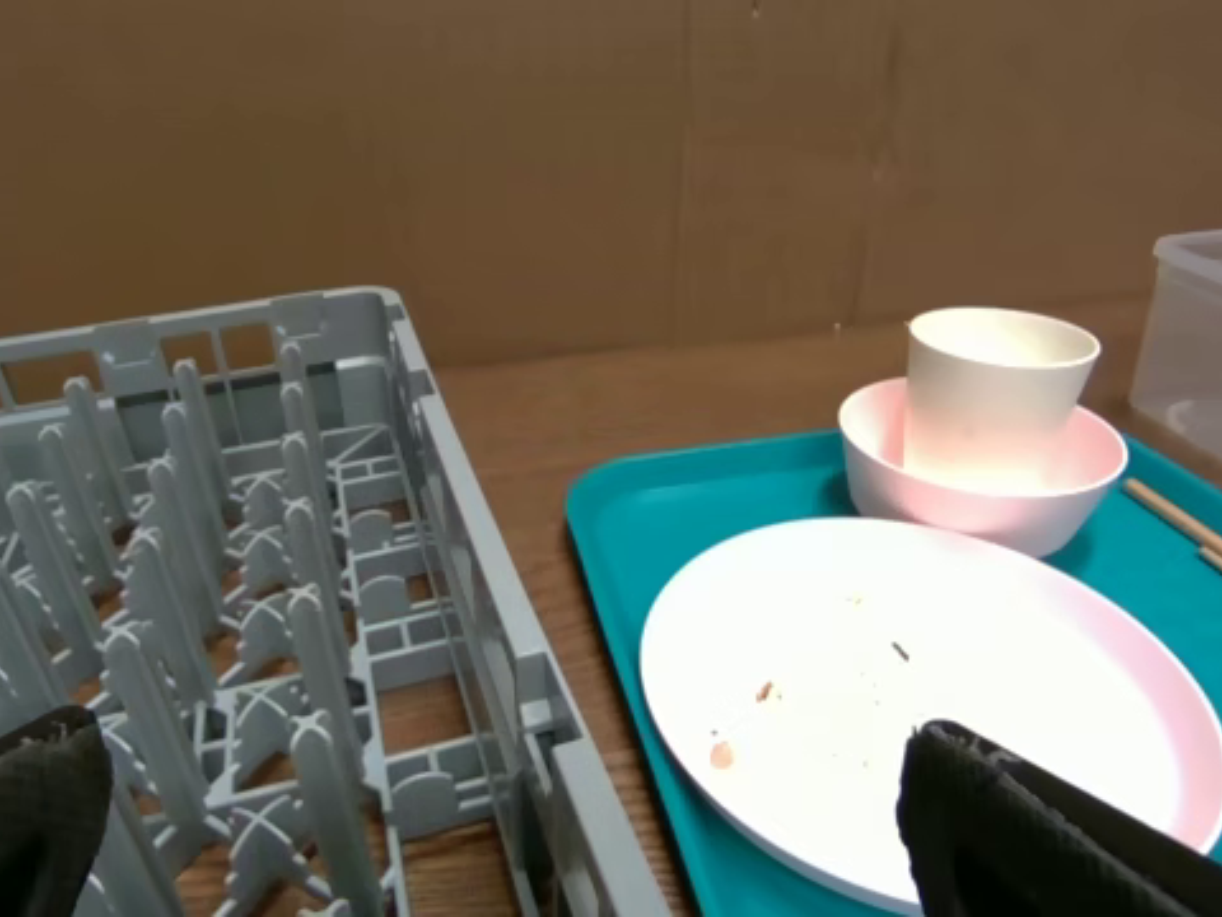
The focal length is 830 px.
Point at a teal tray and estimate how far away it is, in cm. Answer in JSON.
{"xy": [655, 505], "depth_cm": 43.3}
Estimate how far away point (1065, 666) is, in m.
0.306
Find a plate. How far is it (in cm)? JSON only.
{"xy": [843, 627], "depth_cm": 33.4}
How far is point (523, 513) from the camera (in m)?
0.440
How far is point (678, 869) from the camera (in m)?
0.259
